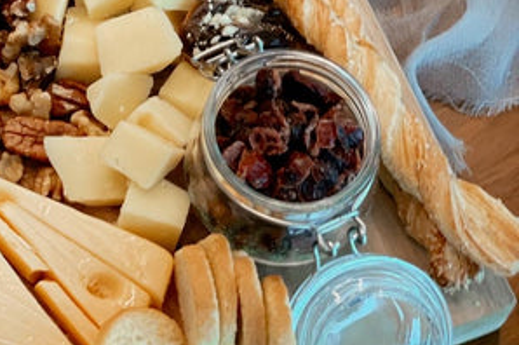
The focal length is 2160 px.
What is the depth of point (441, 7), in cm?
94.4
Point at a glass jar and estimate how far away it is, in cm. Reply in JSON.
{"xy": [269, 213], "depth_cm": 81.3}
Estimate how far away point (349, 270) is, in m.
0.819
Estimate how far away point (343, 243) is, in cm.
85.0
